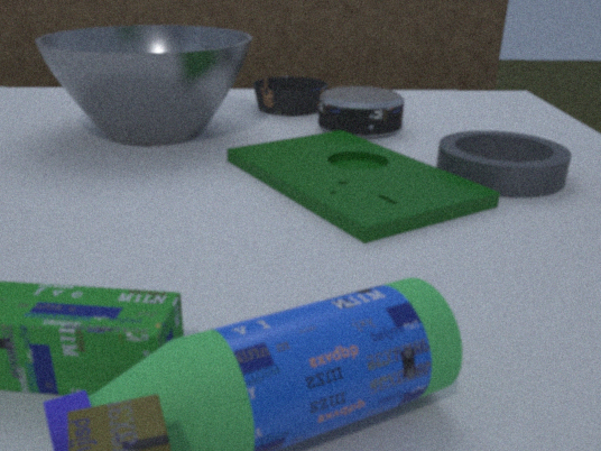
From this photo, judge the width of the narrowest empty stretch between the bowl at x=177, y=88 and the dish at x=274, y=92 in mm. 55 mm
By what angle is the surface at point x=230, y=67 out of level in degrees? 65 deg
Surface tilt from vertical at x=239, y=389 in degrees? 41 deg
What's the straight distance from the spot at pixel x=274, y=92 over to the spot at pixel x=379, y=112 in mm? 134 mm
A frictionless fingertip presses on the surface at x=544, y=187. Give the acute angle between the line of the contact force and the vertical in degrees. 90 deg
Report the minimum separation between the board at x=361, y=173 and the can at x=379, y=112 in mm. 10 mm
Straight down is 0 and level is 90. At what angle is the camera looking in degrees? 66 deg
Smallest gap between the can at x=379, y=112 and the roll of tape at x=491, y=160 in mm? 79 mm
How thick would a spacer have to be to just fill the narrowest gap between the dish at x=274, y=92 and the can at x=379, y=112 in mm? 25 mm
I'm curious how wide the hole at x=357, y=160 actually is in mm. 50 mm
